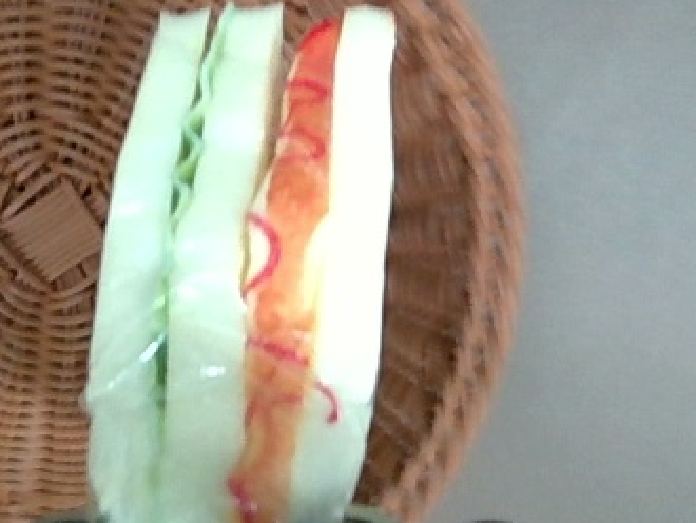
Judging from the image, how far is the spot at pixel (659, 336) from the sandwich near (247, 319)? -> 23.5cm
